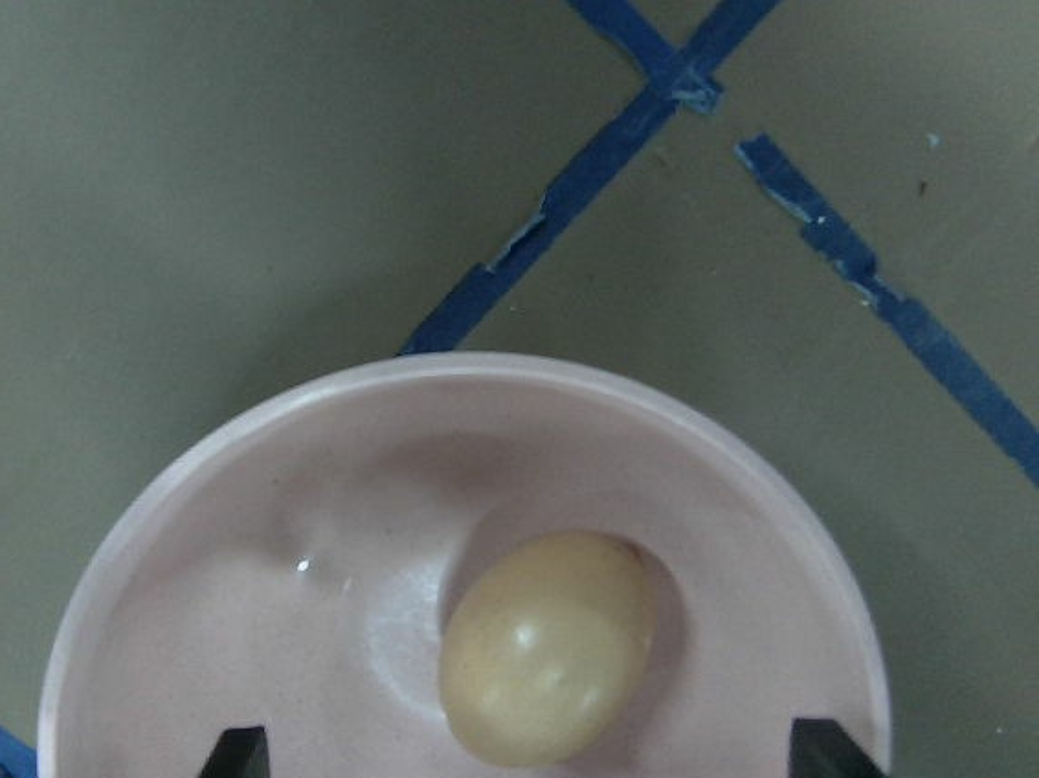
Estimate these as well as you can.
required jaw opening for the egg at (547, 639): 4.7 cm
